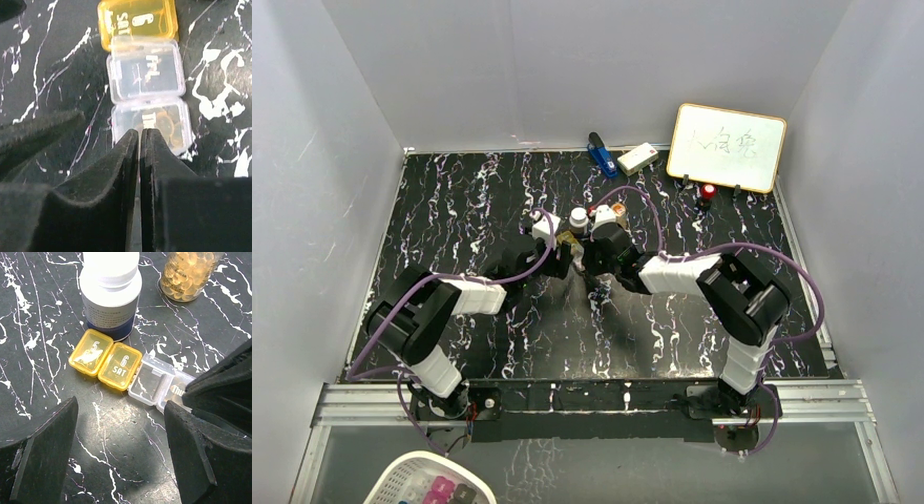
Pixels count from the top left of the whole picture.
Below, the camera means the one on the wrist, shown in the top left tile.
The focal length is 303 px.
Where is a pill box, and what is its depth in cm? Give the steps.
Pixel: (140, 44)
Endpoints: (110, 71), (182, 65)
Size in pixels = sqrt((182 - 110)**2 + (71 - 65)**2) = 72 px
True size ~ 3.9 cm
Distance = focal length * true size / size in pixels = 303 * 3.9 / 72 = 16.4 cm
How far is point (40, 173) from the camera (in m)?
0.20
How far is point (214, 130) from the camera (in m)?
0.17
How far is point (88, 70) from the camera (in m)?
0.19
